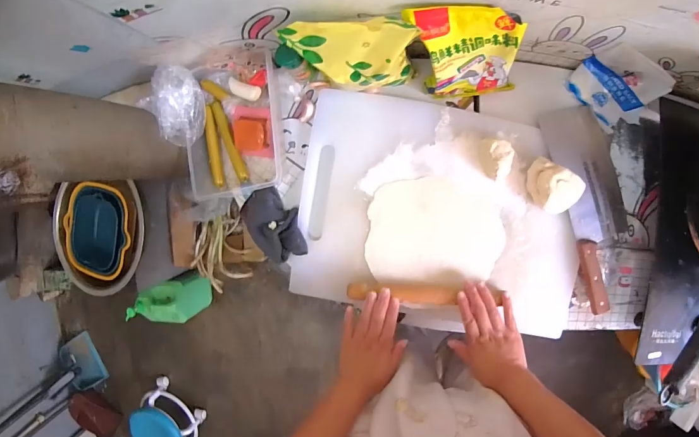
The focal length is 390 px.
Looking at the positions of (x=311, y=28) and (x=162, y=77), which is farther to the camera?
(x=162, y=77)

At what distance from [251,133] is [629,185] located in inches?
23.68

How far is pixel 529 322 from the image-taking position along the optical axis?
0.540 m

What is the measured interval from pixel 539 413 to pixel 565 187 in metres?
0.308

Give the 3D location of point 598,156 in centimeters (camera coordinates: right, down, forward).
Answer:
(37.8, -11.3, 51.3)

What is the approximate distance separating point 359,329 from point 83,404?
1.754 metres

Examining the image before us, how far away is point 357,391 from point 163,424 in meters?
1.115

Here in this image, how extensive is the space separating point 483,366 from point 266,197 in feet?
1.322

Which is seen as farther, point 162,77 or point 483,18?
point 162,77

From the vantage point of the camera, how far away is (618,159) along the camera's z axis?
0.519 m

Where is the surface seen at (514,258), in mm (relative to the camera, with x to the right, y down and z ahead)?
(244, 54, 540)

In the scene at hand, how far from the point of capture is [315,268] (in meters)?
0.579

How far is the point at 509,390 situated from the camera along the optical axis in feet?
1.458

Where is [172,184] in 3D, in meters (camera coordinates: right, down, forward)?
(-0.538, -0.120, 1.103)

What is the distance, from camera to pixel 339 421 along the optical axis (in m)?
0.433

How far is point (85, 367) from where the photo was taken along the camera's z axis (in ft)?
4.422

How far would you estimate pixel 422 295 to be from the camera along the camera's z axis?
560 mm

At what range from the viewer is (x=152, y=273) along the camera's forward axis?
1.091 m

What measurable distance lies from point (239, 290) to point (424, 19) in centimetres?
114.3

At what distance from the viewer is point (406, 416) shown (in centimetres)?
39.9
